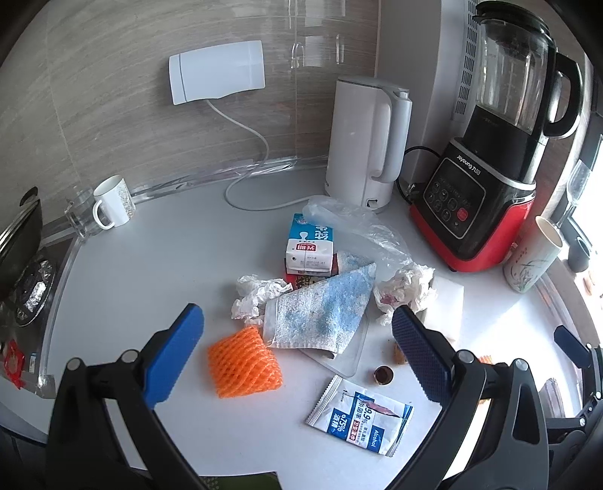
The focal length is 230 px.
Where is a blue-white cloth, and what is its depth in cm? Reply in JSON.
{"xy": [320, 313], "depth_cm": 27.3}
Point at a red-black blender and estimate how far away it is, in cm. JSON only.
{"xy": [486, 181], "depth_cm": 25.0}
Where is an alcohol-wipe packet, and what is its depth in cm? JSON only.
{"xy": [362, 415], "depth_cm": 20.2}
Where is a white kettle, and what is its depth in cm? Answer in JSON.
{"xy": [366, 143], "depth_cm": 34.7}
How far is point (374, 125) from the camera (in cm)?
31.8
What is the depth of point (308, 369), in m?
0.249
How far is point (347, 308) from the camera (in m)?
0.279
